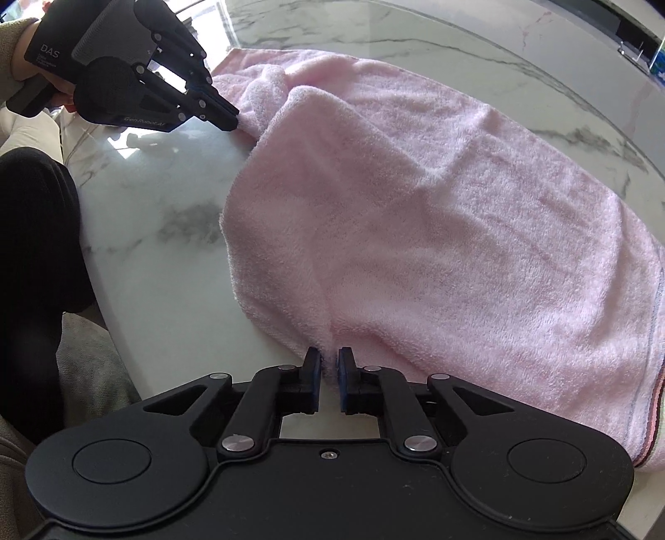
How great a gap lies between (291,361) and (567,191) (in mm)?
271

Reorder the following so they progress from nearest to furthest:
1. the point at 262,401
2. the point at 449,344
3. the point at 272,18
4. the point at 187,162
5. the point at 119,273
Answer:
1. the point at 262,401
2. the point at 449,344
3. the point at 119,273
4. the point at 187,162
5. the point at 272,18

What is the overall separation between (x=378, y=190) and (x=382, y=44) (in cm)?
28.2

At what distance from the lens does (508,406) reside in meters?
0.069

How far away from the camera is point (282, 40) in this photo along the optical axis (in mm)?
343

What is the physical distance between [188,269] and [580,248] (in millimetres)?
317

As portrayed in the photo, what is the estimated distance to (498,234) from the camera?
0.200 m

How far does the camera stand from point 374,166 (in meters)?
0.180

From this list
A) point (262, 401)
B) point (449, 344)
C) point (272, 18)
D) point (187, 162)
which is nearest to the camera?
point (262, 401)

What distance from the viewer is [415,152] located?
23.3cm

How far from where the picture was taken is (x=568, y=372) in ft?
0.504

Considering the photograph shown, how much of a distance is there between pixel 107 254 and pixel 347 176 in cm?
23.4

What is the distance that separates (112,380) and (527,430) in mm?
531

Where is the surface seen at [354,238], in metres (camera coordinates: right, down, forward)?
(0.015, -0.027, 0.196)

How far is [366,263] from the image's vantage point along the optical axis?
7.48 inches

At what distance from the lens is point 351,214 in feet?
0.645

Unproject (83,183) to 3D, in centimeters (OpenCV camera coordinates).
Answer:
(-31.5, -12.3, 28.9)

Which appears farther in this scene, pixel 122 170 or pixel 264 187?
pixel 122 170

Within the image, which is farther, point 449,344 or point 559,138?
point 559,138

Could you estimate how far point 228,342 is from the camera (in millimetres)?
200

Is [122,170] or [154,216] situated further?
[122,170]

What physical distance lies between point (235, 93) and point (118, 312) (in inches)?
9.85

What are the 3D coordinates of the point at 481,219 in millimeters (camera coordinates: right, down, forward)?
(109, -44, 204)
